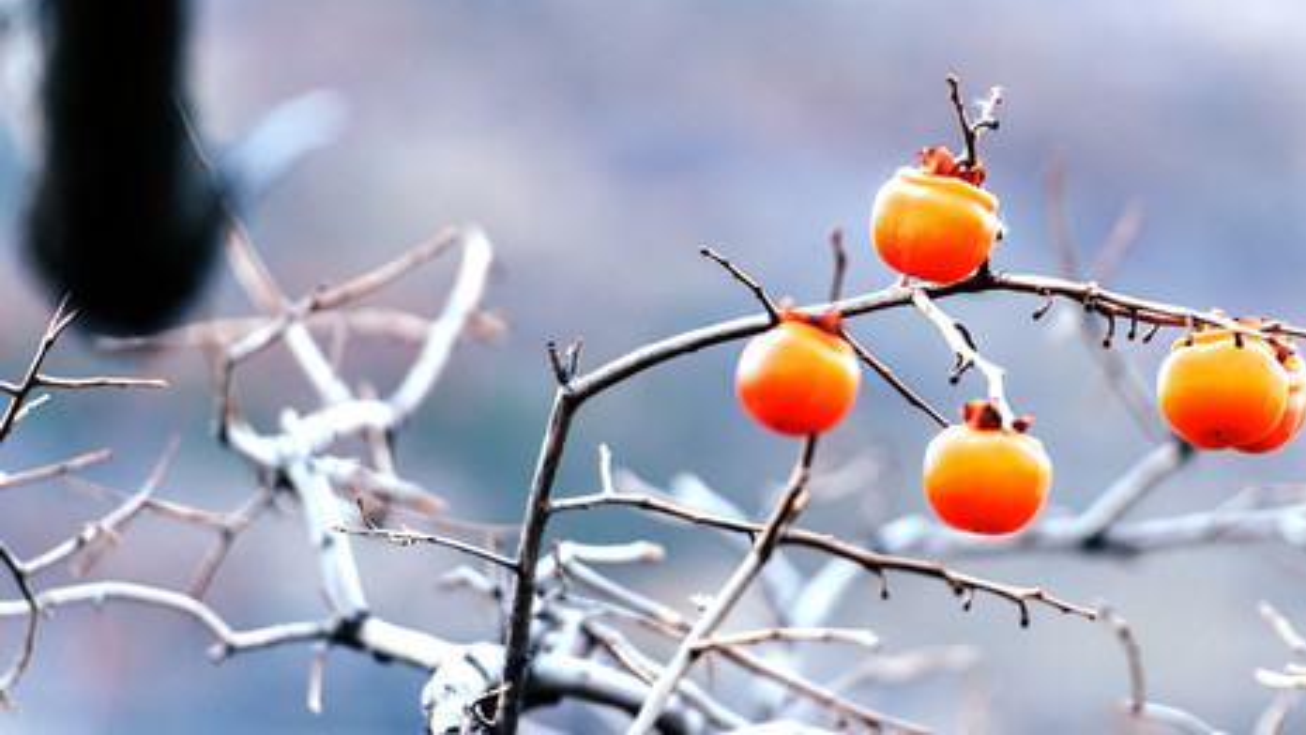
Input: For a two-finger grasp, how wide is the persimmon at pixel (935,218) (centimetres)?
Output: Approx. 5.9 centimeters.
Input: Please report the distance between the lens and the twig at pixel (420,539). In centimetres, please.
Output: Approx. 97.1 centimeters.
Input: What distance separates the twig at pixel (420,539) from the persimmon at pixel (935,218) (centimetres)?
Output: Approx. 29.4 centimeters.
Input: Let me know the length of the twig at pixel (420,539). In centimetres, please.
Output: Approx. 8.9 centimeters.
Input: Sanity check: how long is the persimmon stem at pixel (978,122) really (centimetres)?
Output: Approx. 4.4 centimeters.
